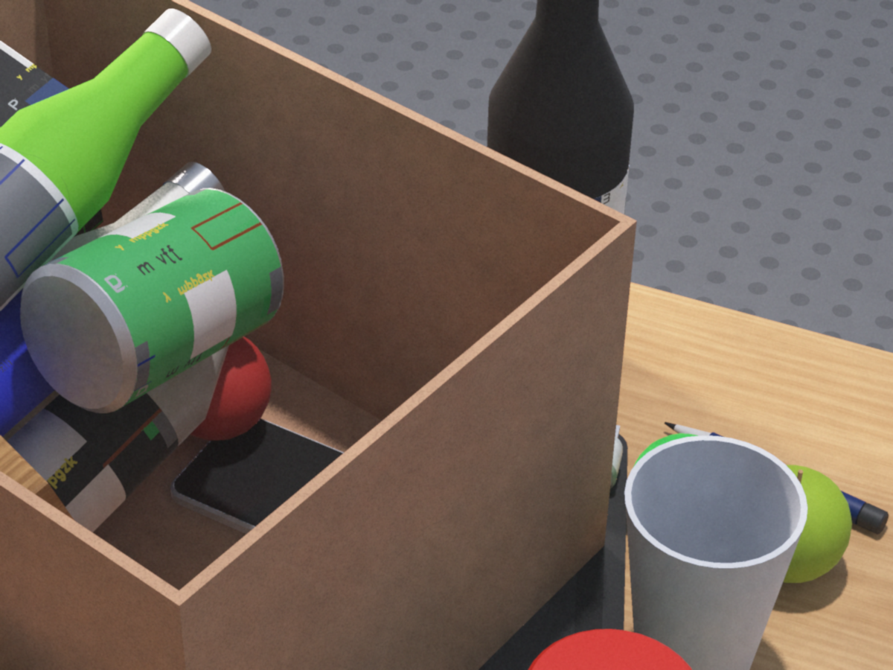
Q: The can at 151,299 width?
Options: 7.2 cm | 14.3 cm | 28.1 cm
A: 7.2 cm
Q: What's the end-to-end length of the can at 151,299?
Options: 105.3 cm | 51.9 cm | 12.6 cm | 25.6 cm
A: 12.6 cm
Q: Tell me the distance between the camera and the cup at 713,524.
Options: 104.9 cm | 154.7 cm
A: 104.9 cm
